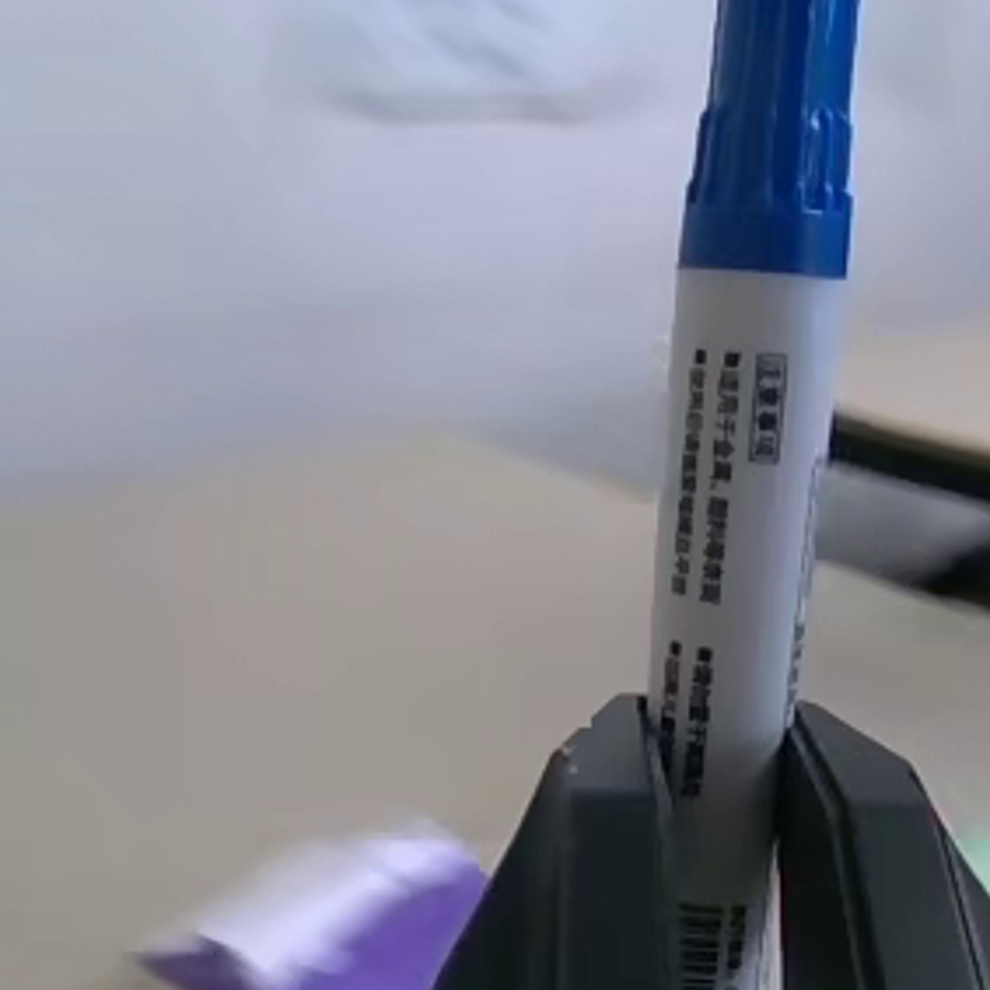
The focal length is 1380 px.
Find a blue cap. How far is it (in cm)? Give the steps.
Pixel: (767, 201)
Endpoints: (715, 45), (851, 57)
Size in pixels = √((851 − 715)² + (57 − 45)²) = 137 px
Physical size ≈ 1.1 cm
Distance from the camera = focal length × physical size / size in pixels = 1380 × 1.1 / 137 = 11.1 cm
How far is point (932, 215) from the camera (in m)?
1.996
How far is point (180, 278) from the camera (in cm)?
116.6
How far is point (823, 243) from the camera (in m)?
0.109
